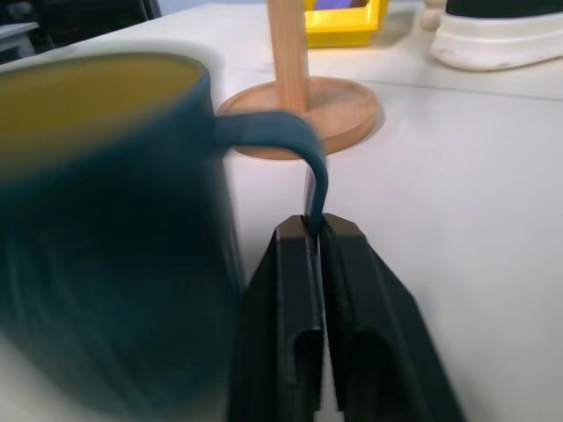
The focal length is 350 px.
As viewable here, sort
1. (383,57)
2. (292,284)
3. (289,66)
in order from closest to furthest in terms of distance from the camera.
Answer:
(292,284), (289,66), (383,57)

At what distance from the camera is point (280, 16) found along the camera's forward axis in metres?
0.228

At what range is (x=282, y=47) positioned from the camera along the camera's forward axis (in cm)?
23.9

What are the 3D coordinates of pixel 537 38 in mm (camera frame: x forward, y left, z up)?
(304, -230, 153)

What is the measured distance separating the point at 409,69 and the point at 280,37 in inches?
6.86

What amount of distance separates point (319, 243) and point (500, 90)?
296 mm

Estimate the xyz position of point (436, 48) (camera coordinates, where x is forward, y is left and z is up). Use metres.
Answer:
(0.328, -0.153, 0.155)

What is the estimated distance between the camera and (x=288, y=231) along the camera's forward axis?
8.2cm

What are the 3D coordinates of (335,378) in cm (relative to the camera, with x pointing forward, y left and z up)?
(6.5, -1.1, -3.2)

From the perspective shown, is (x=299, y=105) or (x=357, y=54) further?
(x=357, y=54)

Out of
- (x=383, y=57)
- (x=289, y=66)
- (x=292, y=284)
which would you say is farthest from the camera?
(x=383, y=57)

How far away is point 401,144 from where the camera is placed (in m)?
0.240

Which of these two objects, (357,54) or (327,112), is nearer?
(327,112)

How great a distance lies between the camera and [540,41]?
30.6cm

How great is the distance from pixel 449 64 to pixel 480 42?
35 millimetres

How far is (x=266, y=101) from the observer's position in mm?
299

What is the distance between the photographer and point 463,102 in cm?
28.2

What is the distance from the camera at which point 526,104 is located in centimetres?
26.6

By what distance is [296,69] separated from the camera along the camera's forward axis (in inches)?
9.77

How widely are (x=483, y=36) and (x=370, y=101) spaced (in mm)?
128

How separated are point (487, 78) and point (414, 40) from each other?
0.131m

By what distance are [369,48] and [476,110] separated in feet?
0.596

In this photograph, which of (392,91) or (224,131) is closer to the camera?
(224,131)
